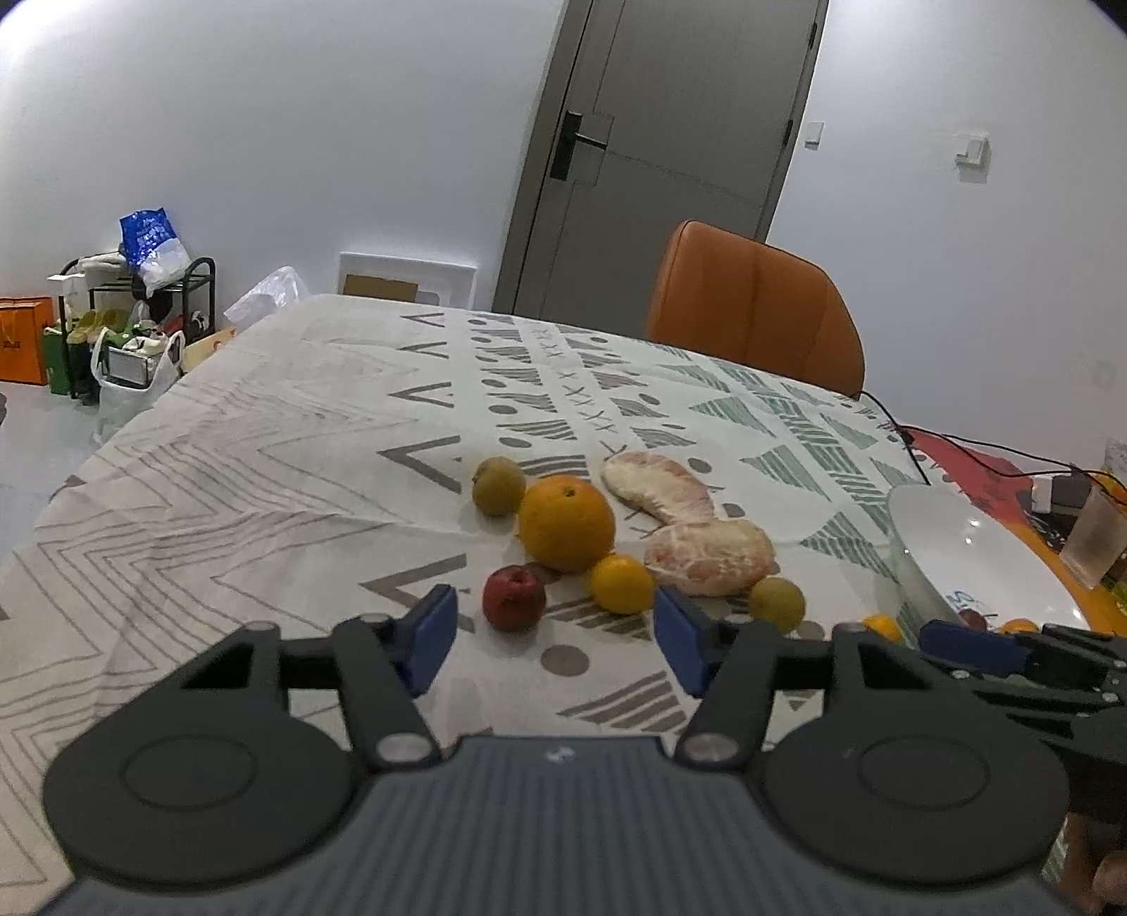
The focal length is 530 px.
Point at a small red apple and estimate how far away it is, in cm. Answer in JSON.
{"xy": [515, 597], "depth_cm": 18.2}
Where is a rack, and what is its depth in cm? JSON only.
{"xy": [186, 285], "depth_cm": 123.3}
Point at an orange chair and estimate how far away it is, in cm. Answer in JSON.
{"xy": [754, 316], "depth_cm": 84.4}
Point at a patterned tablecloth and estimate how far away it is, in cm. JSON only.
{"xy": [294, 463], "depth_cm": 23.1}
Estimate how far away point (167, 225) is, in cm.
123.8
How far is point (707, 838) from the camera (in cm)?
4.3
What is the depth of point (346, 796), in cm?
4.8
